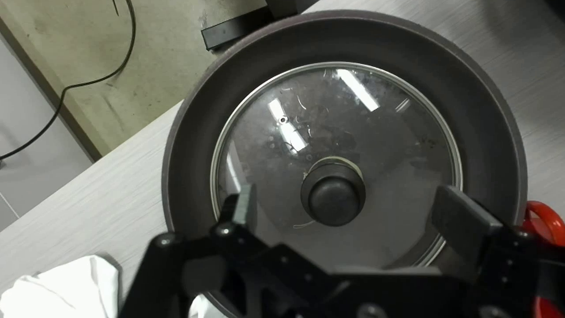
**The black lid knob at (334, 196) from the surface at (288, 173), distance? (in cm) Number only.**
8.8

**The surface at (437, 213) from the black frying pan at (190, 168), distance? (in cm) Number only.**
24.4

**The surface at (435, 54) from the surface at (254, 170), distance? (in cm) Number only.**
20.7

